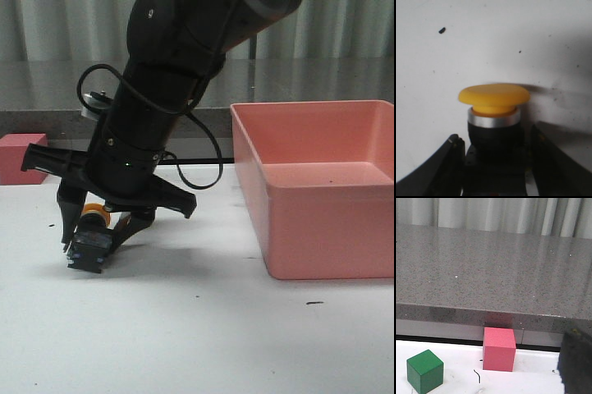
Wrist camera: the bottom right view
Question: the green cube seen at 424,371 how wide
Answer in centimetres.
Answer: 7.5 centimetres.

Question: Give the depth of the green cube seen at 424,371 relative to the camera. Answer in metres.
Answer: 0.455 metres.

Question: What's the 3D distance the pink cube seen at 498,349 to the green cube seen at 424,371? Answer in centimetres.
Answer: 14.3 centimetres.

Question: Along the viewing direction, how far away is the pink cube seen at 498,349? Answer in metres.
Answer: 0.508 metres.

